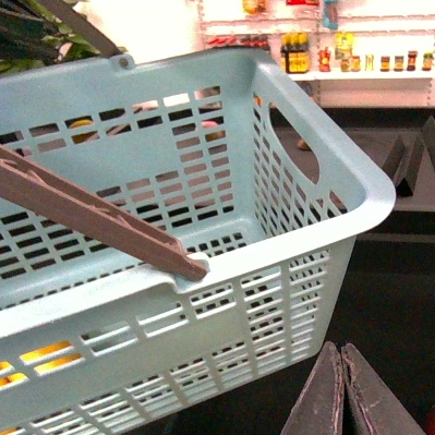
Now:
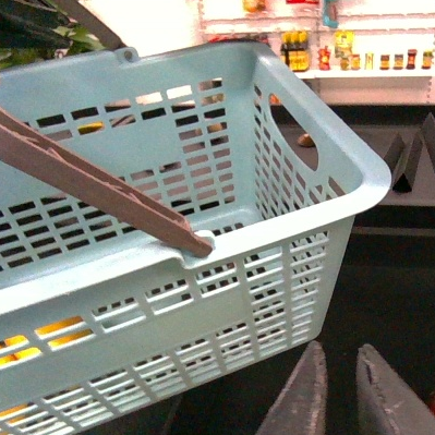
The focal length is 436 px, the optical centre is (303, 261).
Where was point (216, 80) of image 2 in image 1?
[214, 87]
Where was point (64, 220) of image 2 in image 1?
[58, 231]
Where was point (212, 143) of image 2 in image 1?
[210, 151]
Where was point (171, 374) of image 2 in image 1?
[166, 394]
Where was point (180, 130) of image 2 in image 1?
[177, 138]
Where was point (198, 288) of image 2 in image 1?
[193, 309]
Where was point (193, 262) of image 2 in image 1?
[186, 286]
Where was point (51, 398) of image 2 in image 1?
[40, 422]
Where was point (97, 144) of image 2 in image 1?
[92, 154]
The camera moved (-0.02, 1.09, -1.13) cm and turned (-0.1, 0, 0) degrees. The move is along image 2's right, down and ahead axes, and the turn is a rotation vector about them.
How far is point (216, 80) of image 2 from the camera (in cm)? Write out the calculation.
Same point in image 1: (214, 87)
Lens distortion: small
Corrected for the turn = (214, 87) rotated by (0.1, 0, 0) degrees = (214, 86)
Parallax in y = 86 - 80 = 6 px, too small to triangulate
Estimated depth ≈ 43.5 cm
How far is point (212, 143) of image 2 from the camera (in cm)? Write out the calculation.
Same point in image 1: (210, 151)
Lens distortion: small
Corrected for the turn = (210, 151) rotated by (0.1, 0, 0) degrees = (210, 150)
Parallax in y = 150 - 143 = 7 px, too small to triangulate
Estimated depth ≈ 48.2 cm
